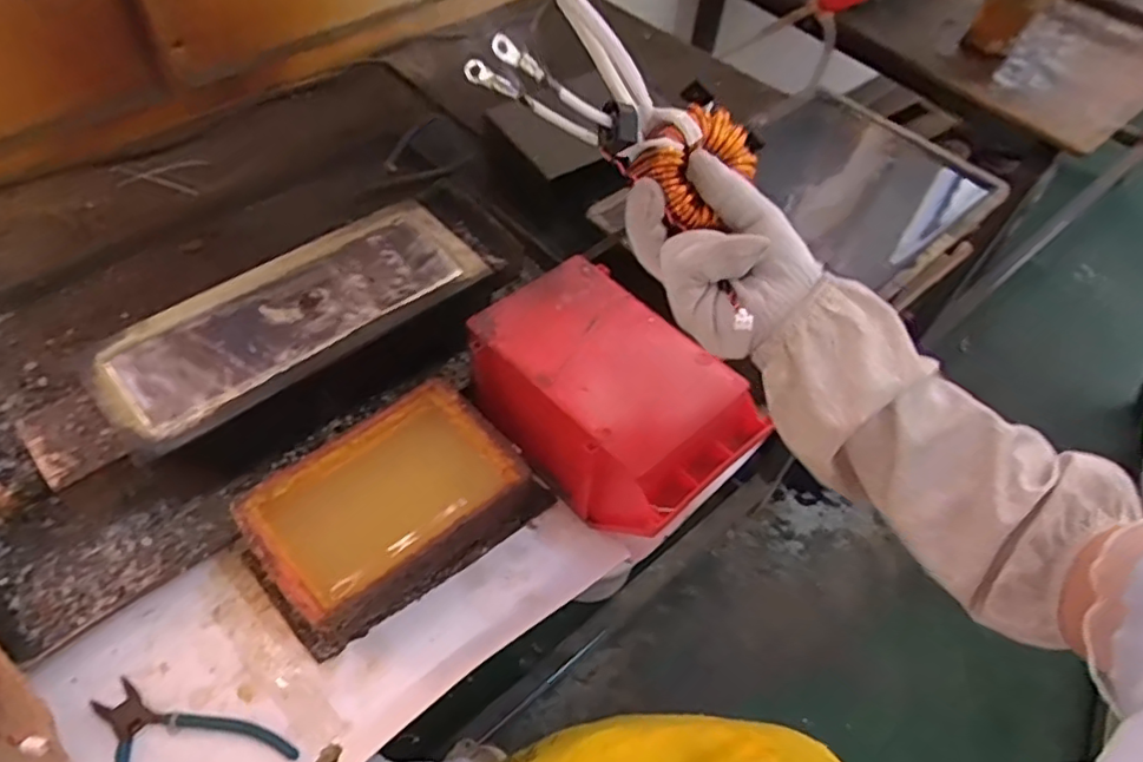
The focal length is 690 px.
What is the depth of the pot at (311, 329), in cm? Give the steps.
Endpoints: (102, 413), (443, 224)
Physical size ~ 36.6 cm
Size in pixels = sqrt((443 - 102)**2 + (413 - 224)**2) = 390 px
Depth = focal length * physical size / size in pixels = 690 * 36.6 / 390 = 64.8 cm
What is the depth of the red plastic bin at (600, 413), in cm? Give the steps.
Endpoints: (515, 290), (702, 491)
Physical size ~ 24.0 cm
Size in pixels = sqrt((702 - 515)**2 + (491 - 290)**2) = 275 px
Depth = focal length * physical size / size in pixels = 690 * 24.0 / 275 = 60.2 cm
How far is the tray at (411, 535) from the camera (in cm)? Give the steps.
Endpoints: (264, 591), (500, 432)
Physical size ~ 23.4 cm
Size in pixels = sqrt((500 - 264)**2 + (591 - 432)**2) = 285 px
Depth = focal length * physical size / size in pixels = 690 * 23.4 / 285 = 56.7 cm
